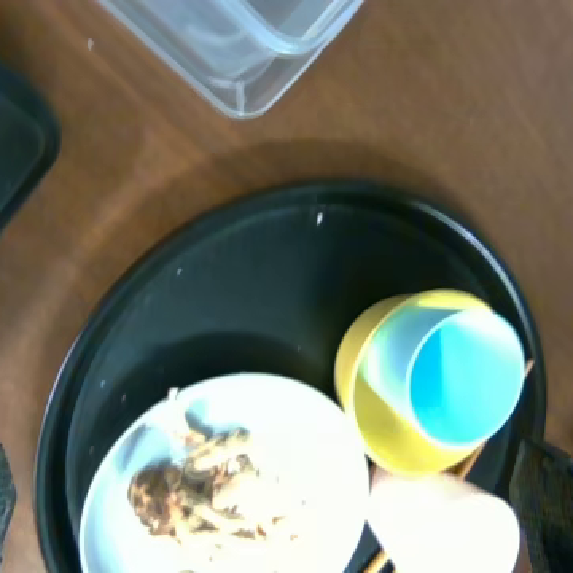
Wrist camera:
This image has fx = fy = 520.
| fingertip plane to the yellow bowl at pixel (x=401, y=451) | 177 mm |
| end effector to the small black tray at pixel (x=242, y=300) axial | 218 mm |
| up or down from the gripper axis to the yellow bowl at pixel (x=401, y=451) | down |
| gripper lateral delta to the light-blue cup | 114 mm to the right |
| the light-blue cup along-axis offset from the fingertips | 211 mm |
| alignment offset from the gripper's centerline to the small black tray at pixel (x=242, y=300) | 17 mm to the left, then 77 mm down |
